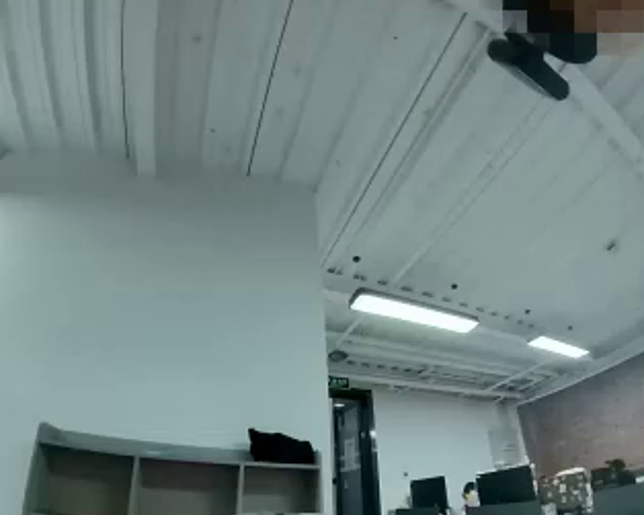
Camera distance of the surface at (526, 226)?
Around 7.4 ft

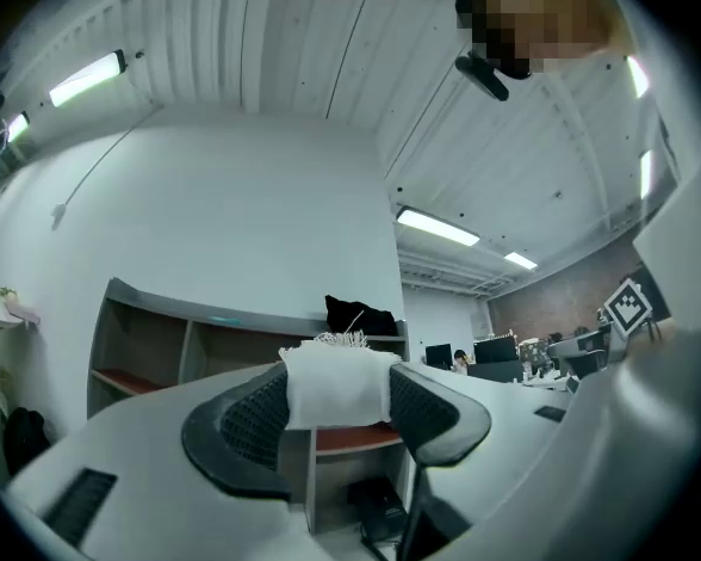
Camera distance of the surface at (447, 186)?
Around 5.7 ft

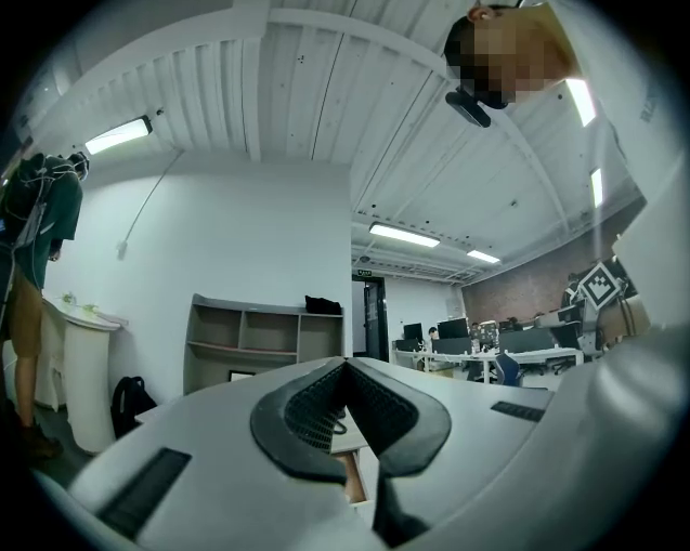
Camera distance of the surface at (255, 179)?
Around 4.0 ft

